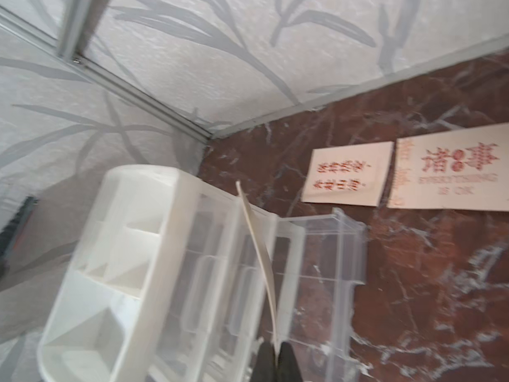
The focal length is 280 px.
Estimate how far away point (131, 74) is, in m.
0.694
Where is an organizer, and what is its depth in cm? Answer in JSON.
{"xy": [153, 329], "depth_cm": 28.3}
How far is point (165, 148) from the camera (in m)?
0.835
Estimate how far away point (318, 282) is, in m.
0.409
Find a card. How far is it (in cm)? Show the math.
Position in the image: (477, 168)
Edge pixels: (465, 209), (467, 129)
Size in the image = sqrt((467 - 465)^2 + (209 - 129)^2) = 80 px
True size ≈ 9.1 cm
Distance from the camera = focal length * true size / size in the image = 280 * 9.1 / 80 = 31.9 cm
